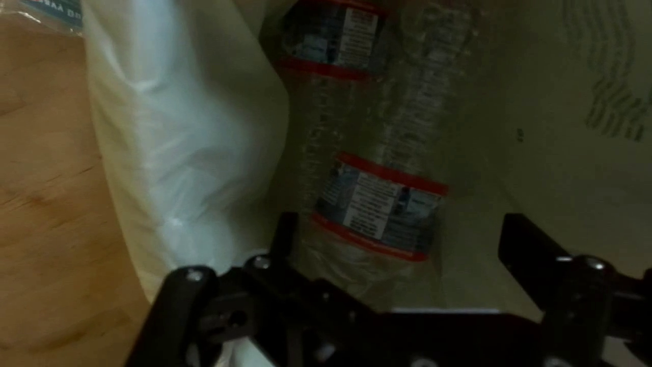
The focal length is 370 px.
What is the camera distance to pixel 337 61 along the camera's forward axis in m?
0.216

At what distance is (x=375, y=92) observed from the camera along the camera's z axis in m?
0.222

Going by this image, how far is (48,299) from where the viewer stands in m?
0.342

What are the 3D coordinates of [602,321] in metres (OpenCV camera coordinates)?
(0.062, 0.031, 0.084)

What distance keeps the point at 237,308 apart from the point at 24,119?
0.905ft

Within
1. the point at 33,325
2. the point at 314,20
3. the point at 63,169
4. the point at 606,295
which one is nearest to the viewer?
the point at 606,295

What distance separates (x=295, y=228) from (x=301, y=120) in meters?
0.101

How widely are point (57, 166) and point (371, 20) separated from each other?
266mm

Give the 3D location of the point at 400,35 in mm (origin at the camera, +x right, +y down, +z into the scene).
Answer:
(41, -87, 218)

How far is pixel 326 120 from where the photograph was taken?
0.225m

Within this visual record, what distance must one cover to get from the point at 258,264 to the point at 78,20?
0.803 ft

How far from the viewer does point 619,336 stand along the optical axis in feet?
0.378

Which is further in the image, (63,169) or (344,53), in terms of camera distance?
(63,169)

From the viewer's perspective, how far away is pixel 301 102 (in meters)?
0.224

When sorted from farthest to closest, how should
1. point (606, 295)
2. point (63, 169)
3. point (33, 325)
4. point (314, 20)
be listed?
1. point (33, 325)
2. point (63, 169)
3. point (314, 20)
4. point (606, 295)

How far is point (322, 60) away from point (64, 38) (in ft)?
0.628

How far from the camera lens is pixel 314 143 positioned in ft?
0.751

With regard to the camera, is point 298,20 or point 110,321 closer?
point 298,20

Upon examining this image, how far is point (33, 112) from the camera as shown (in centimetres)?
28.0

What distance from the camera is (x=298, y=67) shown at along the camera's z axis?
8.62 inches

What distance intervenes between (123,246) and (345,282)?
0.736 ft

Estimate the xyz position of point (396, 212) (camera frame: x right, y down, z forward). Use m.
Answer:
(0.037, 0.015, 0.206)

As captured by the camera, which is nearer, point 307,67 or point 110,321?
point 307,67
